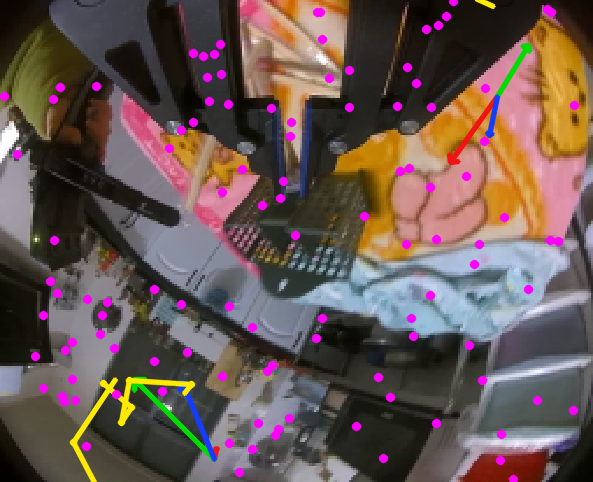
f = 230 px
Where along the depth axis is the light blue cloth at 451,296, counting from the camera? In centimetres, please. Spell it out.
thirty-two centimetres
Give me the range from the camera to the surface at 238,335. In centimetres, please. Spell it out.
one hundred thirty-nine centimetres
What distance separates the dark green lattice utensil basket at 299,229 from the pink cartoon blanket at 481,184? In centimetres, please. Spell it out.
twenty-two centimetres
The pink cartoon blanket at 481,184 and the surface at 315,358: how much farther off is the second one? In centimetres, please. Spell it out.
one hundred twenty-six centimetres
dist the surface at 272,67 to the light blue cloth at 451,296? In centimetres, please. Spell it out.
forty-three centimetres
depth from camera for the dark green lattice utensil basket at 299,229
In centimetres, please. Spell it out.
twenty-five centimetres
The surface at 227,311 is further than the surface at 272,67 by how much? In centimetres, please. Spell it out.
one hundred sixteen centimetres
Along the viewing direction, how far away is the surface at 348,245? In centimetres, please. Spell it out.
twenty-five centimetres
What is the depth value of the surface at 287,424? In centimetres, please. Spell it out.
one hundred twenty-one centimetres
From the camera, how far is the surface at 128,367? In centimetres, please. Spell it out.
one hundred forty-six centimetres
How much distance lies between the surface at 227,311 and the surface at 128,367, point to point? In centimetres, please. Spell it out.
one hundred thirty-three centimetres
